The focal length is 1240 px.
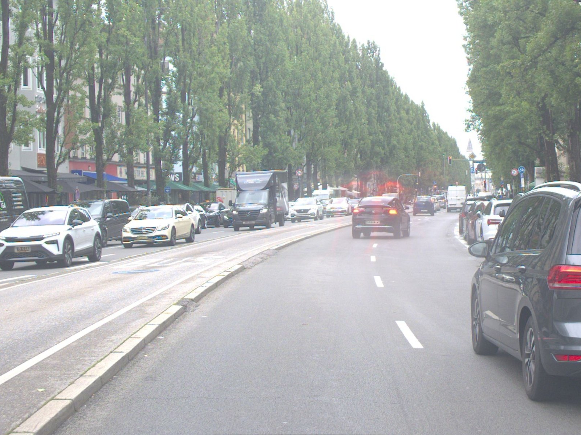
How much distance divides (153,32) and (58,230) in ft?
160

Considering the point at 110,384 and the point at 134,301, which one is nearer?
the point at 110,384

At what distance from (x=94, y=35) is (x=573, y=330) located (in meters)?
67.0

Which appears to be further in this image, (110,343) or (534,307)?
(110,343)

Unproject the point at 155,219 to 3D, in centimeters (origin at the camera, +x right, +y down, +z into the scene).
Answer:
(-497, 5, 4588)

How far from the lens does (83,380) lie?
32.5 ft

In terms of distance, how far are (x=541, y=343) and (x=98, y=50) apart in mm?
58052

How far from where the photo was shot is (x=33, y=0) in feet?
203

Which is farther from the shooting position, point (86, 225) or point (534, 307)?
point (86, 225)

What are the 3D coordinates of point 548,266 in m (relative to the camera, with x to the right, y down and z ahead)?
(1.86, 0.35, 8.96)

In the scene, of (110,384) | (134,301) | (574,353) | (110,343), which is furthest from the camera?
(134,301)

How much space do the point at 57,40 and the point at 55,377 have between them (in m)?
55.9

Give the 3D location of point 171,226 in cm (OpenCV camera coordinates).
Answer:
(-438, 33, 4579)

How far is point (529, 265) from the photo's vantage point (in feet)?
28.0

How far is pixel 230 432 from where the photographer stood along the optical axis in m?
8.23

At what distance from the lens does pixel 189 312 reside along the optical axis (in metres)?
15.7

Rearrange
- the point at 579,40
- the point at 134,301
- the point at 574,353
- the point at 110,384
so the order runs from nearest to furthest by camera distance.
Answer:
the point at 574,353 → the point at 110,384 → the point at 134,301 → the point at 579,40

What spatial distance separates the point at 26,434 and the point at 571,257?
12.5ft

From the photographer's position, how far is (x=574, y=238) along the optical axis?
8.48m

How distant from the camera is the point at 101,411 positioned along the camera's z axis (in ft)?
29.3

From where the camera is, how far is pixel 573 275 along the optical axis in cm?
829

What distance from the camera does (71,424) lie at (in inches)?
323

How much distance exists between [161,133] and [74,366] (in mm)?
68644
